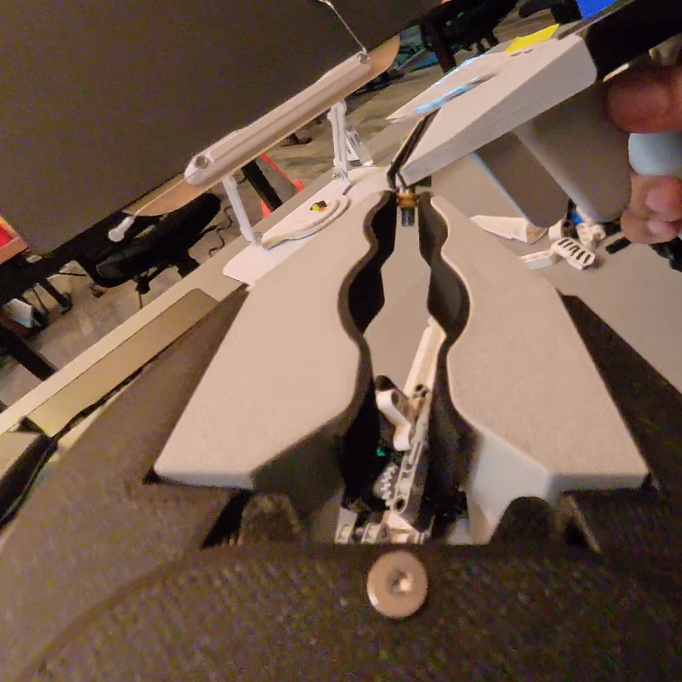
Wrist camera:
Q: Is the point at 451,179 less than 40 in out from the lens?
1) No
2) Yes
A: 2)
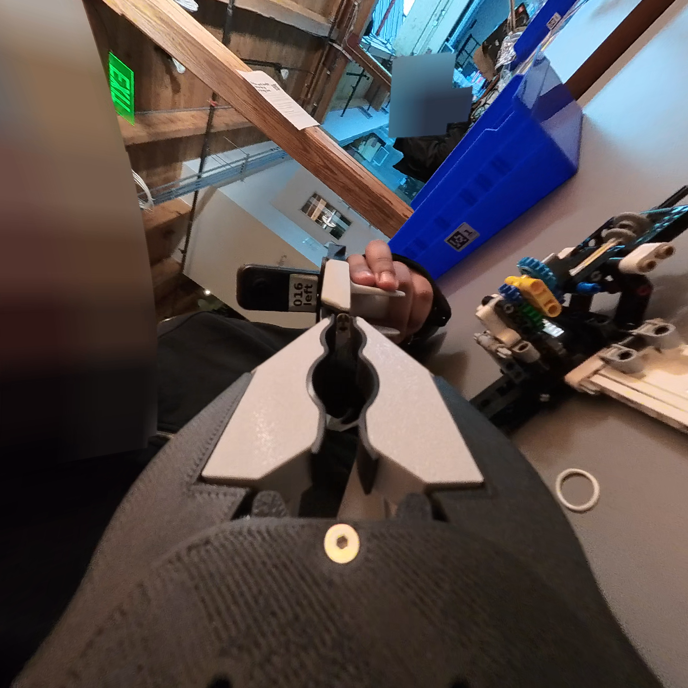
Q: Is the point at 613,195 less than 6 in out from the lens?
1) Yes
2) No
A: 2)
